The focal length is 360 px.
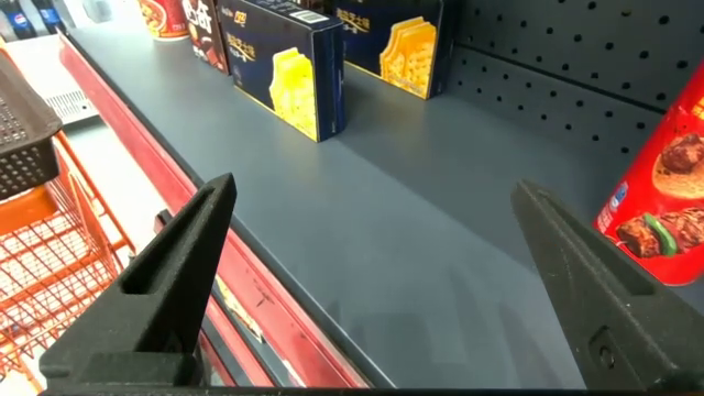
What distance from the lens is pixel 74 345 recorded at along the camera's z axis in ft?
0.210

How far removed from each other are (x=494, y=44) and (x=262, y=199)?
30.4 centimetres

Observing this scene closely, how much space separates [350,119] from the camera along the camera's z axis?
1.345ft

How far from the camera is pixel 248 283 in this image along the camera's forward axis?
0.268 meters

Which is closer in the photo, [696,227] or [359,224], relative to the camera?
[696,227]

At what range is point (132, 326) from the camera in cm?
6.8

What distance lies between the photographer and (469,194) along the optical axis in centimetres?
31.8

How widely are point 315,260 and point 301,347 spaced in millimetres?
62

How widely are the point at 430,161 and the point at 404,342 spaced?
0.190m

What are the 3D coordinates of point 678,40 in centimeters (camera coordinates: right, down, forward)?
(24.7, -12.0, 26.8)

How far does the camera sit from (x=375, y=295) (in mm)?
246

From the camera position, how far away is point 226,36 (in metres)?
0.430

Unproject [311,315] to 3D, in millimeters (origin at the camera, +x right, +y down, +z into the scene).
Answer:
(-25, 76, 235)

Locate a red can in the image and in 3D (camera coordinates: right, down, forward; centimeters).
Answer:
[666,188], at (18.9, -0.6, 21.3)

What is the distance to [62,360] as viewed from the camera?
0.202 ft

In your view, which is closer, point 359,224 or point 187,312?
point 187,312

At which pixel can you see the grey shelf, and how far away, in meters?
(418, 253), 0.272 meters

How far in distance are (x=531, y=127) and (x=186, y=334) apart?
39.3 cm

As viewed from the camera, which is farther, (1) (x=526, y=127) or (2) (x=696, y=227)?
(1) (x=526, y=127)
